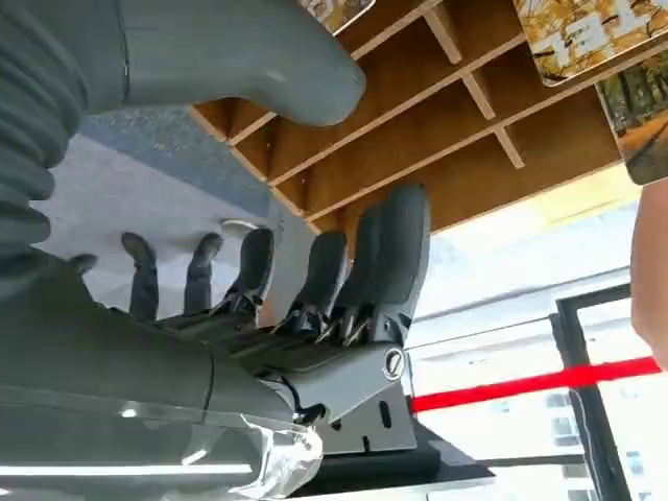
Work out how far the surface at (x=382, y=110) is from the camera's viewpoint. Close to 16.9 cm.
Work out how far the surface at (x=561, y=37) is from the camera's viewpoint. Close to 12.9 cm.
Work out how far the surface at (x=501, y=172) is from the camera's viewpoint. Close to 18.4 cm.
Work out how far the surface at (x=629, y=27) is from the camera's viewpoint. Close to 12.0 cm.
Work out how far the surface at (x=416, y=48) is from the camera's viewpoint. Close to 16.8 cm.
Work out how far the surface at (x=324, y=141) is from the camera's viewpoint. Close to 18.4 cm.
